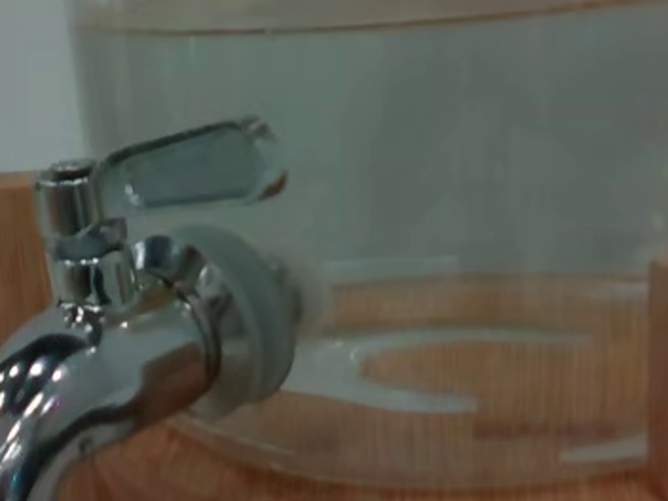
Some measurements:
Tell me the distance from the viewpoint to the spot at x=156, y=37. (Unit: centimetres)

I'd estimate 19.3 cm.

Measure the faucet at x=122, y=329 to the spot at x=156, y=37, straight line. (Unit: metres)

Just about 0.050 m.

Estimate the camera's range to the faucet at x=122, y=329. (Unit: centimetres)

About 18.2 cm from the camera.

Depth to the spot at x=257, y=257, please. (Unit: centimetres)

It's roughly 19.4 cm from the lens.

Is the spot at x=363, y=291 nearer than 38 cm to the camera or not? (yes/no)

Yes.

